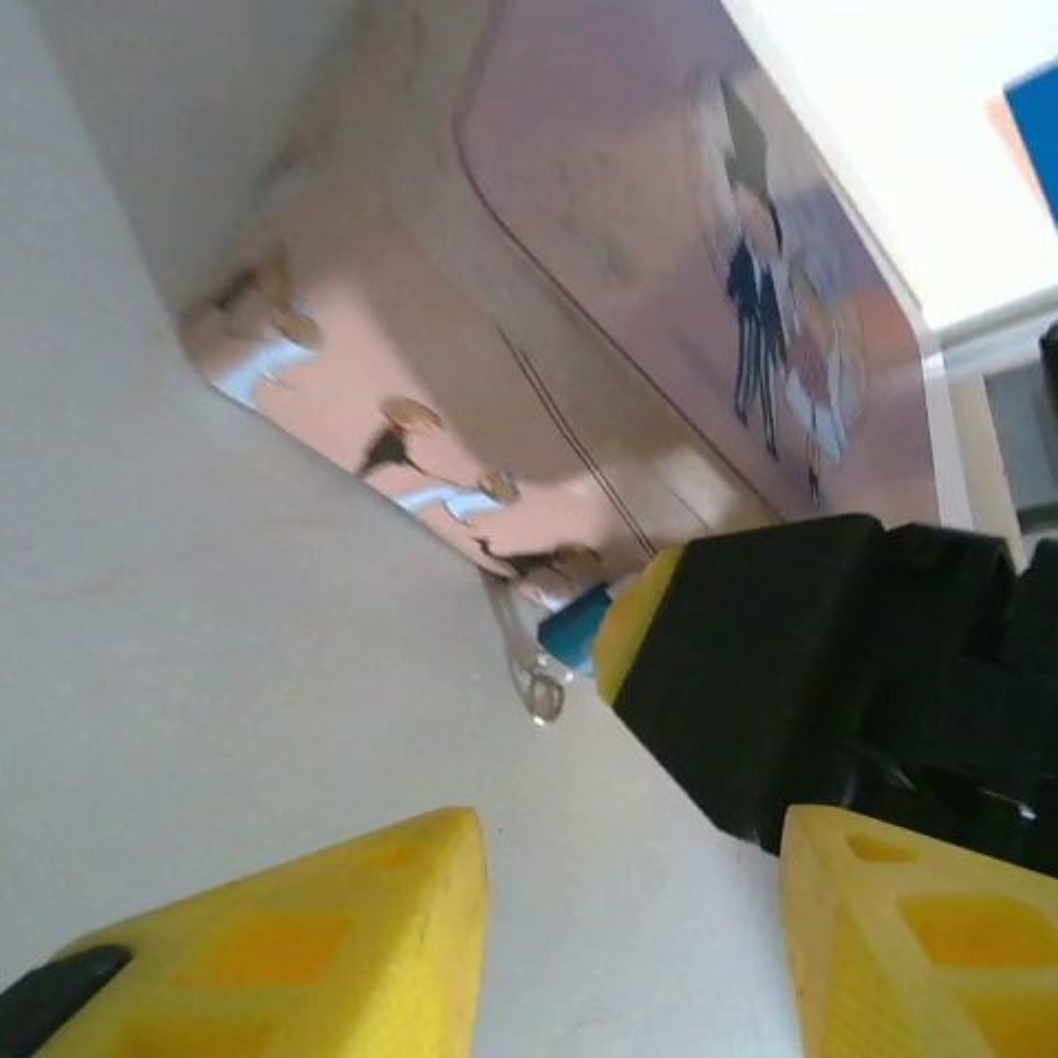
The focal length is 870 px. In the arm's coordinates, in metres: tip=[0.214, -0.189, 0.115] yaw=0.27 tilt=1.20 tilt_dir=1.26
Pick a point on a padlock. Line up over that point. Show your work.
Padlock: pixel (576, 629)
Going straight down, the gripper lands at: (136, 884)
Error right in the picture ≈ 0.092 m
Error up in the picture ≈ 0.067 m
Picture right, in the arm's axes = (cos(yaw), sin(yaw)) = (cos(0.27), sin(0.27)) = (0.964, 0.267)
Picture up, in the arm's axes = (-sin(yaw), cos(yaw)) = (-0.267, 0.964)
Move = error right × picture right + error up × picture up = 0.092 × (0.964, 0.267) + 0.067 × (-0.267, 0.964) = (0.071, 0.089) m
New position = tip + move = (0.214, -0.189) + (0.071, 0.089) = (0.285, -0.100) m
Distance to move = √(0.071² + 0.089²) = 0.114 m
Lined up before the move (within 0.02 m)? 0.114 ≥ 0.02, so no
